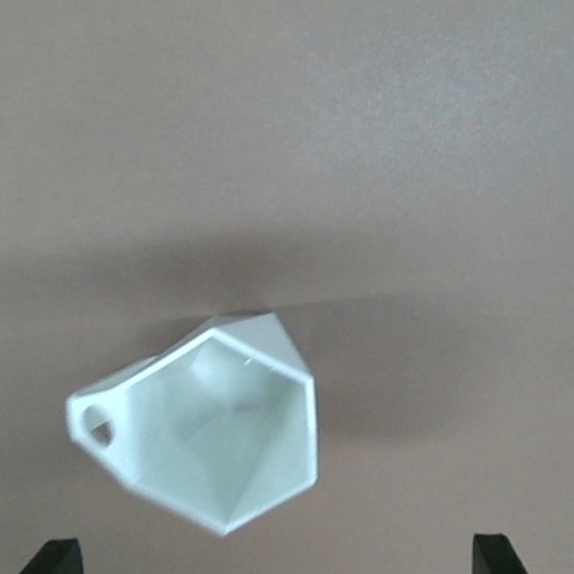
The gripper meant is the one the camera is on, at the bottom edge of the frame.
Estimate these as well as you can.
Current distance from fingertips to the white faceted cup near column 221, row 409? No need to be exact.
Answer:
about 21 centimeters
